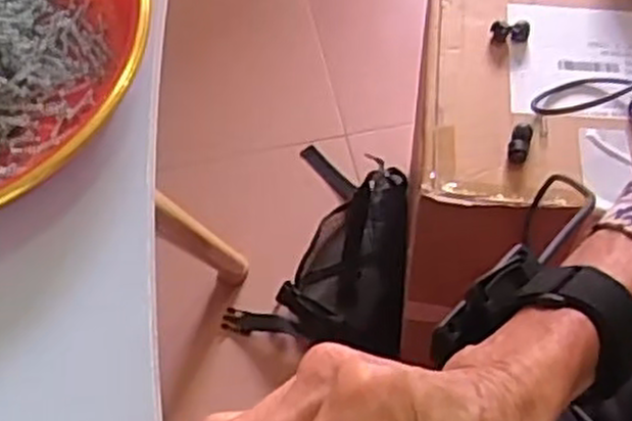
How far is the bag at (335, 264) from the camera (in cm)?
106.7
